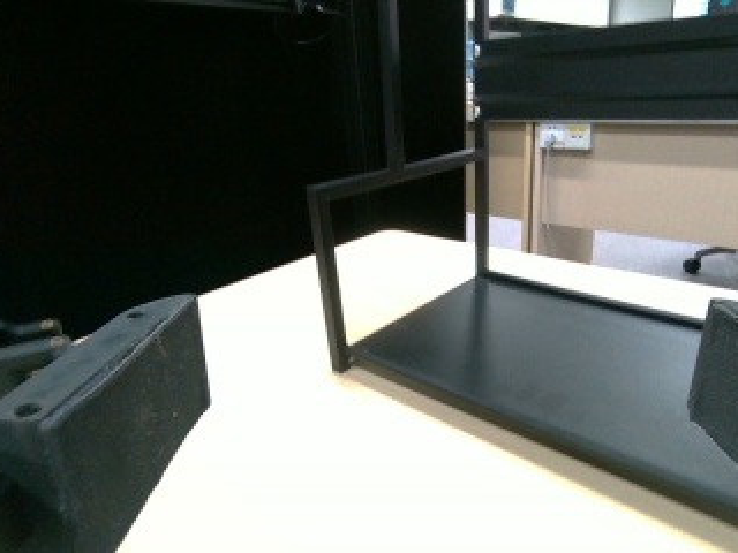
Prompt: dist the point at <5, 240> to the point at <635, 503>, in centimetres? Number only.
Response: 121.2

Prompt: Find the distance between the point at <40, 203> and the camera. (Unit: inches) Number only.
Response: 42.8

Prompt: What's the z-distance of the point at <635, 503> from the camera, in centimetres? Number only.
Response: 22.6

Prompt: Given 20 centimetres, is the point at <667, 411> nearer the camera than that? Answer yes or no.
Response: No.

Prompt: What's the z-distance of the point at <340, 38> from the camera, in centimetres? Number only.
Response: 146.2

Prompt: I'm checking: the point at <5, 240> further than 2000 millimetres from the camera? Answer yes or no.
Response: No.

